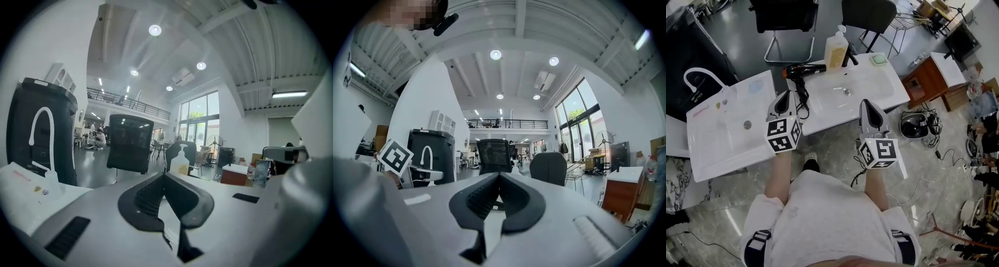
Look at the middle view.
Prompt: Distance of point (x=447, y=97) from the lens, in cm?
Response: Roughly 243.2 cm.

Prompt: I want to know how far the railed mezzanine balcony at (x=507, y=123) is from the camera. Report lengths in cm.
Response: I'd estimate 654.8 cm.

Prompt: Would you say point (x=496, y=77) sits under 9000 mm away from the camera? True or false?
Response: True

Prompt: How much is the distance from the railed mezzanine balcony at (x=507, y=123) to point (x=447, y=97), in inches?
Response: roughly 192.0 in

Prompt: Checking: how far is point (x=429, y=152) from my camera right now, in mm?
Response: Roughly 713 mm.

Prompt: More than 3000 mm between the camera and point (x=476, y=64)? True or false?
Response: True

